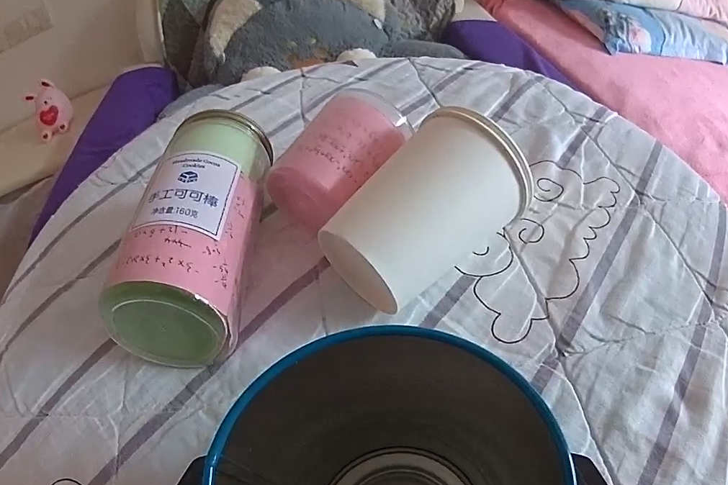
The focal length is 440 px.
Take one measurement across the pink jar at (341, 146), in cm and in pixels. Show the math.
Physical size ≈ 8.5 cm
Opposite edges: (280, 210), (385, 102)
Apparent size = √((385 - 280)² + (210 - 102)²) = 151 px
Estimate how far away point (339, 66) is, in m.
0.39
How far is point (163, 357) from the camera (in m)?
0.20
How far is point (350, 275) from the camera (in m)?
0.21
